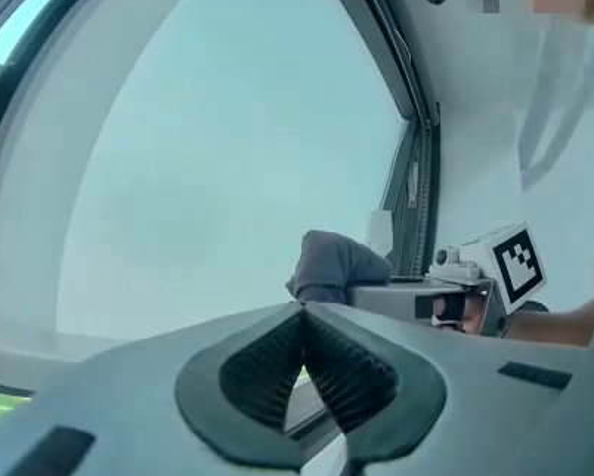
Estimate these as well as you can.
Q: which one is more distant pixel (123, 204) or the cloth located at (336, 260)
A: pixel (123, 204)
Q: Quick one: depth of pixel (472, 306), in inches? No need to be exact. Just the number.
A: 7
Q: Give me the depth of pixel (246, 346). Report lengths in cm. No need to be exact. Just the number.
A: 8
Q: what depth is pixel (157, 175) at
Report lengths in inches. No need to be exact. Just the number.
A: 9
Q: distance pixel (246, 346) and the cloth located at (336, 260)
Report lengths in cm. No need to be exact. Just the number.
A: 12
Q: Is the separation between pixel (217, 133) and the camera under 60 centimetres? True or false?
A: true
